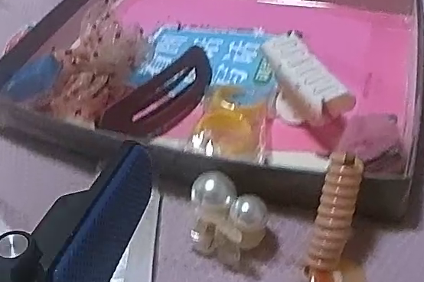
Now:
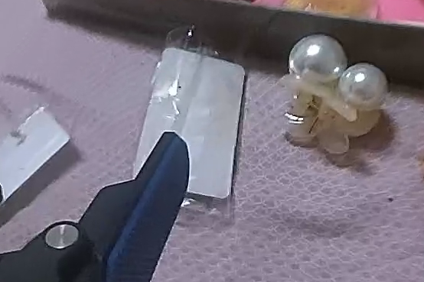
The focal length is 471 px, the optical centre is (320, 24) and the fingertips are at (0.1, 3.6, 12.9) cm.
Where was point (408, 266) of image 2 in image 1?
out of view
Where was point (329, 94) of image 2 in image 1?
[221, 220]
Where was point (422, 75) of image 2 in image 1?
[302, 197]
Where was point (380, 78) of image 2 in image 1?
[261, 206]
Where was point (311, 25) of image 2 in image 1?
[208, 163]
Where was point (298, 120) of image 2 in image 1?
[200, 238]
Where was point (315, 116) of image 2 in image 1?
[212, 236]
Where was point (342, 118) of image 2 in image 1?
[231, 240]
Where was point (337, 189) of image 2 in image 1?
out of view
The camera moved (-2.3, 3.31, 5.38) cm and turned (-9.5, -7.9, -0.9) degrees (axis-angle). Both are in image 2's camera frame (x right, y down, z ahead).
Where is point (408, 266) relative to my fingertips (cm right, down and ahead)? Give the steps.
Match in image 1: out of view, so can't triangulate
Depth by eye ~ 15.5 cm
Right of the camera ~ 3.2 cm
Down from the camera ~ 8.9 cm
From the fingertips = (right, down, depth) - fingertips = (3.2, 8.9, 15.5) - (0.1, 3.6, 12.9) = (3.1, 5.3, 2.6) cm
If I closed now, would that point be between the fingertips? no
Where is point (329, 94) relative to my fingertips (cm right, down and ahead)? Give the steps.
Match in image 1: (221, 220)
Lens distortion: too large to triangulate
Depth by eye ~ 18.4 cm
Right of the camera = (x - centre x) * depth / focal length = (329 - 320) * 18.4 / 471 = 0.4 cm
Down from the camera = (y - centre y) * depth / focal length = (94 - 24) * 18.4 / 471 = 2.7 cm
From the fingertips = (right, down, depth) - fingertips = (0.4, 2.7, 18.4) - (0.1, 3.6, 12.9) = (0.3, -0.9, 5.5) cm
If I closed now, would that point be between the fingertips? no
